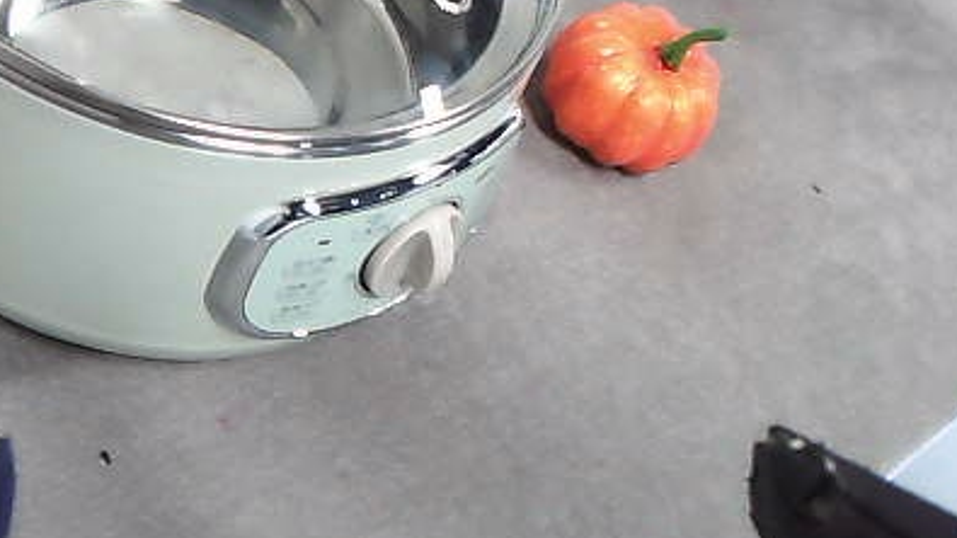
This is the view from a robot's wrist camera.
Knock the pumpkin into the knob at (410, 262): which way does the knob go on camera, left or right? left
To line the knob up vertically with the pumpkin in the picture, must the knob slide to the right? yes
